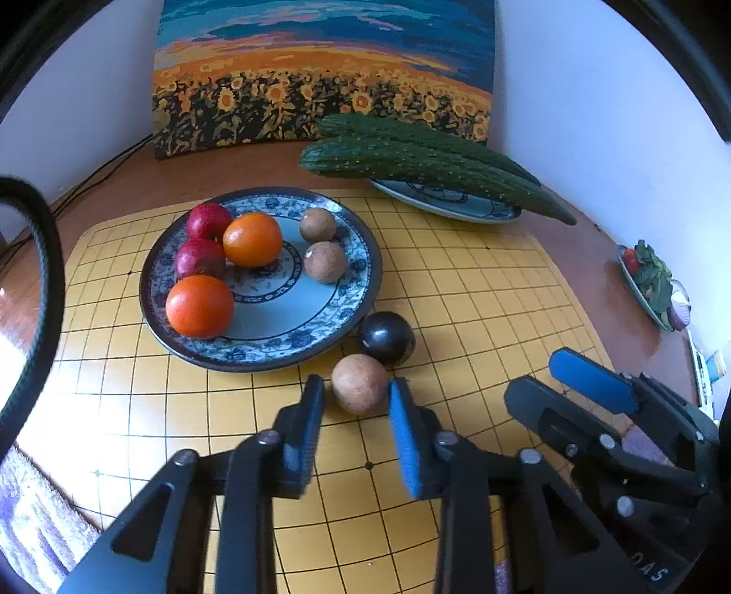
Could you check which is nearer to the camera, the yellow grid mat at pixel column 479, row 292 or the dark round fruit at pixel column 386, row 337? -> The dark round fruit.
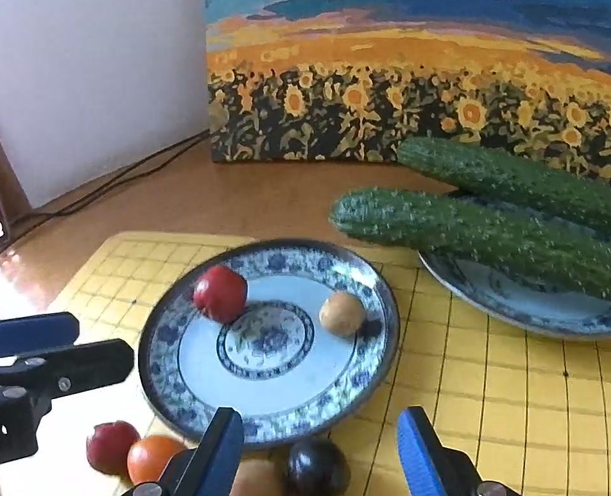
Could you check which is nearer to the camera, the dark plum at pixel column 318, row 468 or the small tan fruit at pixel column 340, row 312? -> The dark plum.
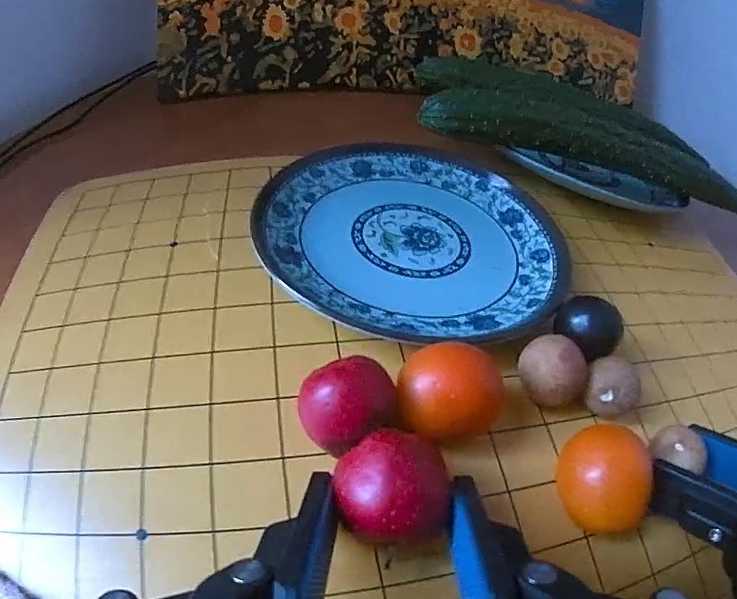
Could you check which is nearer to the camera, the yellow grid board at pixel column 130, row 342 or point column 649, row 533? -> Point column 649, row 533.
